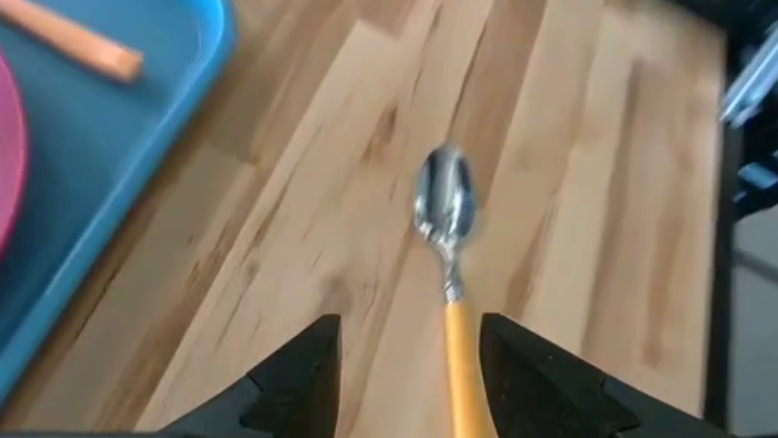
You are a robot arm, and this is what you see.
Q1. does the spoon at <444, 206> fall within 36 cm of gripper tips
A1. yes

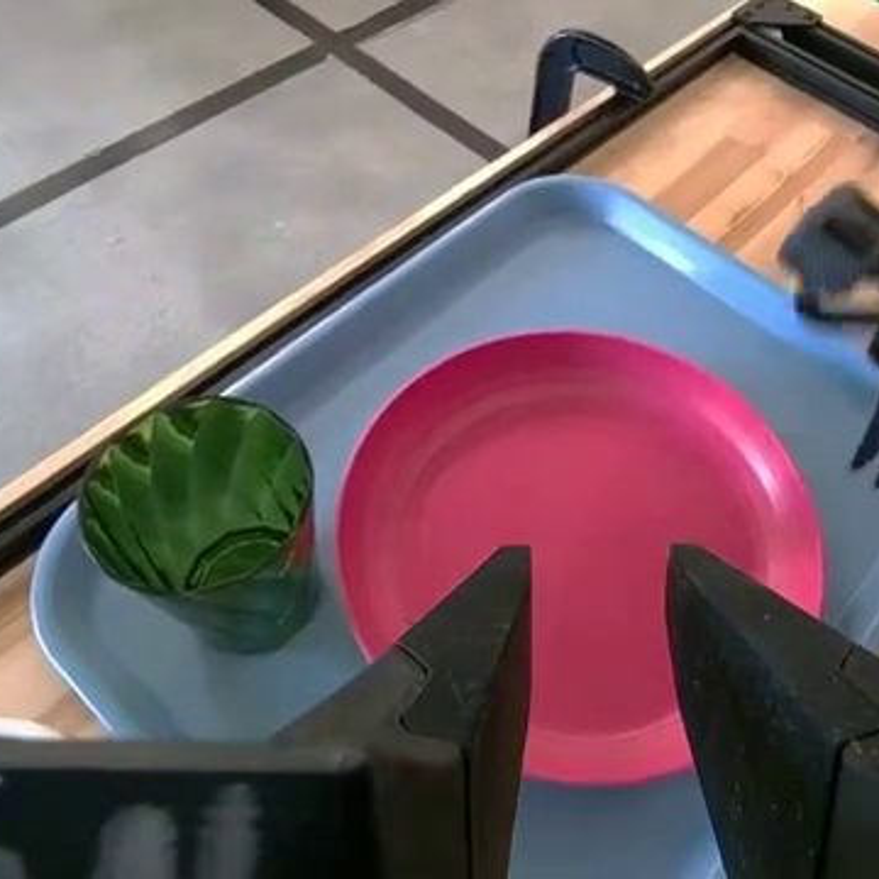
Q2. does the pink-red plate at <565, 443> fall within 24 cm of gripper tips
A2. no

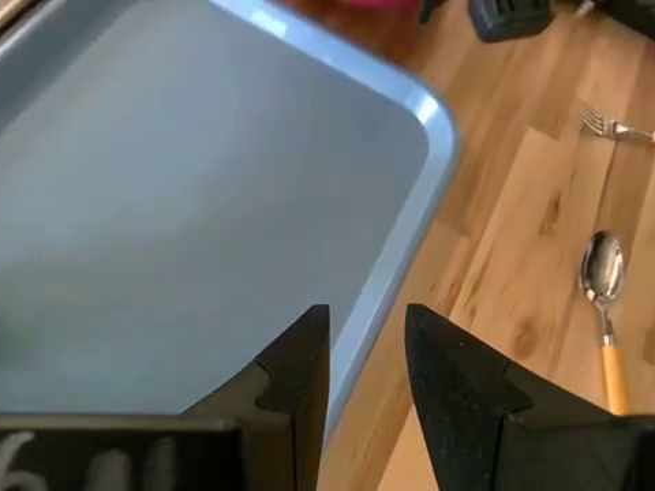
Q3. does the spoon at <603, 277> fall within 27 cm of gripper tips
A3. no

